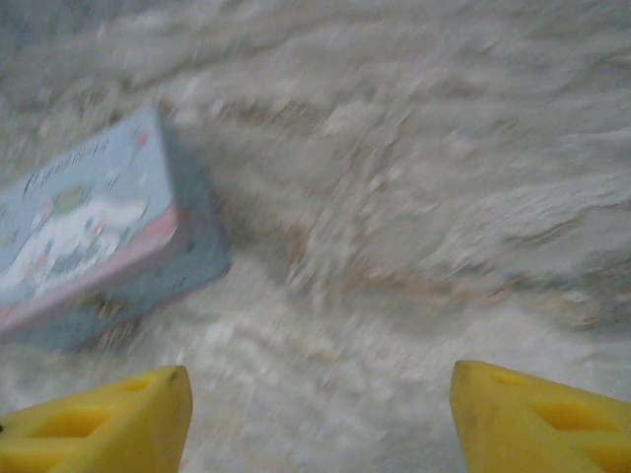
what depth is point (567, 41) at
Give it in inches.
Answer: ~11.6 inches
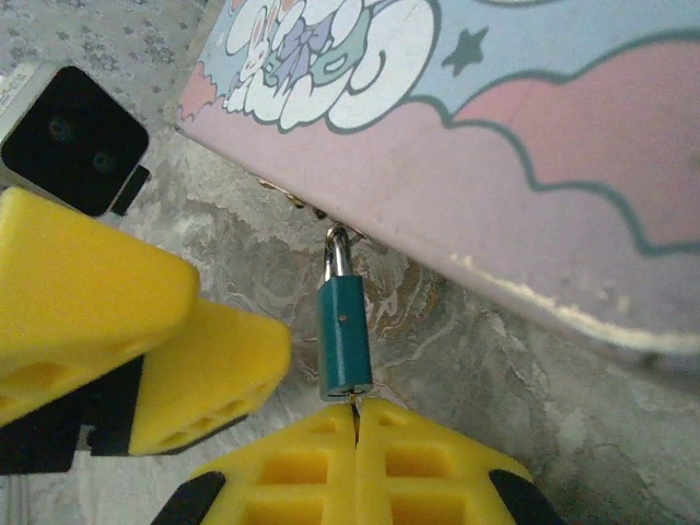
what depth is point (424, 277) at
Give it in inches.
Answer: ~5.5 inches
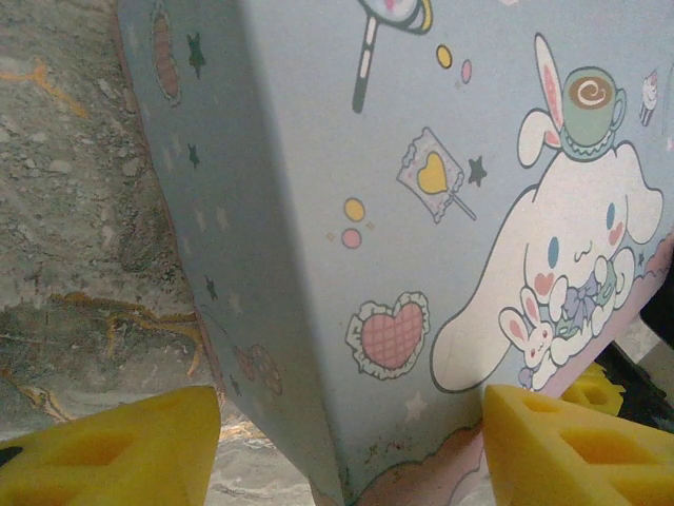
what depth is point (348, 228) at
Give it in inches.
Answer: ~2.5 inches
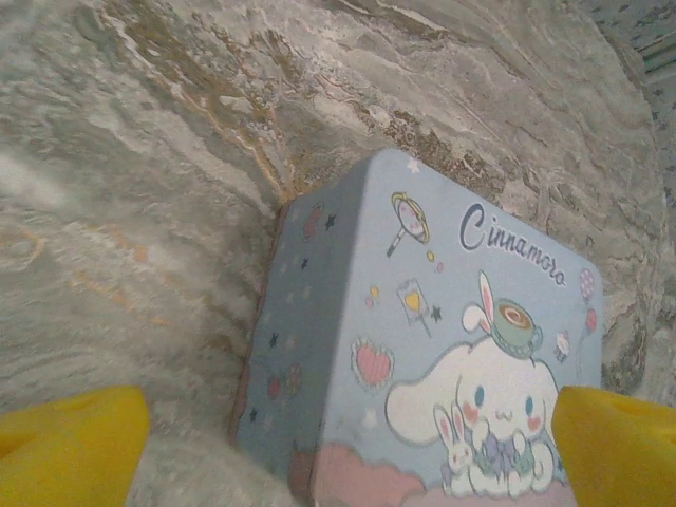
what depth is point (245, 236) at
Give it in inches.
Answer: ~7.7 inches
